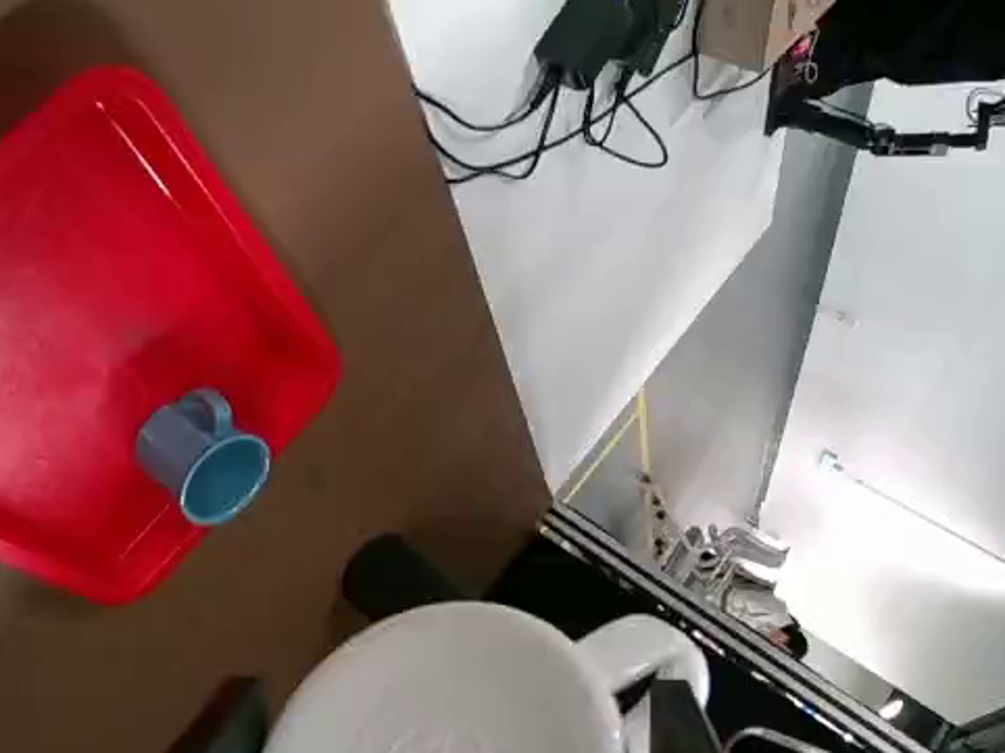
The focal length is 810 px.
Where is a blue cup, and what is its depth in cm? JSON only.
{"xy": [213, 466], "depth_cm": 58.0}
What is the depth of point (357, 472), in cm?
84.1
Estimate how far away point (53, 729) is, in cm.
67.2
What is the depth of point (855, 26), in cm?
129.7
